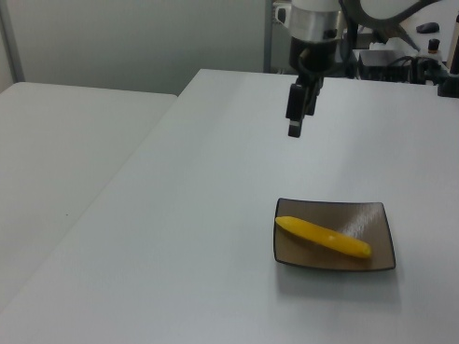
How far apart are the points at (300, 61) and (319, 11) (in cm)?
8.5
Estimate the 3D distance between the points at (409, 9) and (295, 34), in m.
0.194
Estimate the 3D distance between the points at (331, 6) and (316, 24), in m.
0.033
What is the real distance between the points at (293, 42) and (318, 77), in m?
0.086
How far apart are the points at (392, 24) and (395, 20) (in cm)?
0.9
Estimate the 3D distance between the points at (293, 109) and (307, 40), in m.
0.121
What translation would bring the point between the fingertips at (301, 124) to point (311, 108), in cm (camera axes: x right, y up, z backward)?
2.3, 3.4, -2.1
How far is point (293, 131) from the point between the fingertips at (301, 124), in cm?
5.5
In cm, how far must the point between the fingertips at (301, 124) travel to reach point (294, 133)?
5.7
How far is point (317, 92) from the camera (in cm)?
104.3
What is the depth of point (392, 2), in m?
0.766
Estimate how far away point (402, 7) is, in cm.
77.2
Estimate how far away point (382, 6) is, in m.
0.771
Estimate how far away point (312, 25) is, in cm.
89.7
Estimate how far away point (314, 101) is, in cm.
106.1
